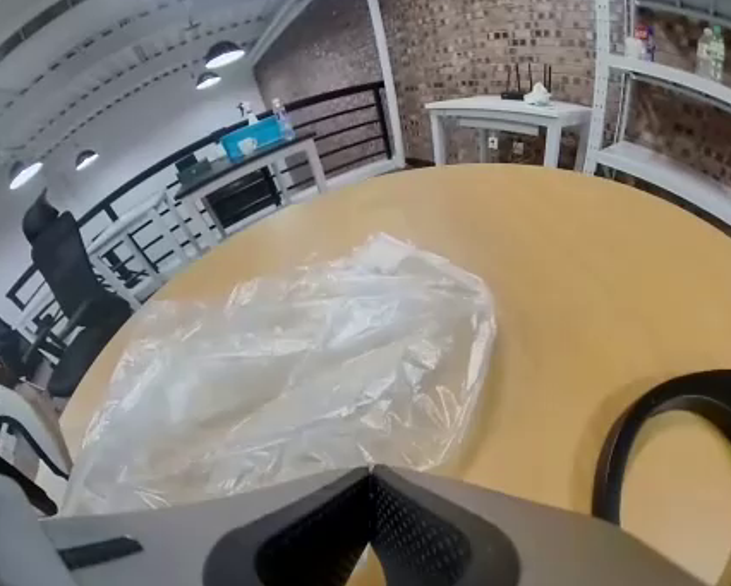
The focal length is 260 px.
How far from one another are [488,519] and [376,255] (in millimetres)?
226

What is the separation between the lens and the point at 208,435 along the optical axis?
0.469 ft

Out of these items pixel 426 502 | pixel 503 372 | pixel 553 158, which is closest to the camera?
pixel 426 502

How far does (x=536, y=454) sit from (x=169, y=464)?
0.745 ft

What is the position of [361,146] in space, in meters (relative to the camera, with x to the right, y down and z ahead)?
(-0.050, -1.613, 2.724)

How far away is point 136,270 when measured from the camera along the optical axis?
7.319ft

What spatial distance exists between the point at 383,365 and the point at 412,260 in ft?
0.370

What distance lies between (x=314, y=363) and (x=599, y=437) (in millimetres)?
176

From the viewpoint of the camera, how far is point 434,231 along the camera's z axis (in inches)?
10.63

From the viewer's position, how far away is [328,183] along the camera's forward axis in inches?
107.72

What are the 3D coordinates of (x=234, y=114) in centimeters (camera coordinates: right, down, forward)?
(-231.8, -326.2, 400.8)

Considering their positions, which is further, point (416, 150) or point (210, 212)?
point (416, 150)

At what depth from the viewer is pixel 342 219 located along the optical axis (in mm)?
346

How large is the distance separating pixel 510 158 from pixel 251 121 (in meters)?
1.838

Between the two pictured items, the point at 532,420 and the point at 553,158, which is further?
the point at 553,158

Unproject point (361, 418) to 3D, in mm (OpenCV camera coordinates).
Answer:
(-3, 71, 136)

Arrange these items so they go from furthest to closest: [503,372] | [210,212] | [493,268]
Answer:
[210,212], [493,268], [503,372]

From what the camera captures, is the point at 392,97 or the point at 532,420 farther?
the point at 392,97

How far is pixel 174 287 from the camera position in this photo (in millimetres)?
335

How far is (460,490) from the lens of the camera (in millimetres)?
73

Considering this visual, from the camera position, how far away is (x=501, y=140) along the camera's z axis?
5.848 ft

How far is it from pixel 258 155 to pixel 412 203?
3.944ft

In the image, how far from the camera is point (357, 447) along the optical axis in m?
0.125
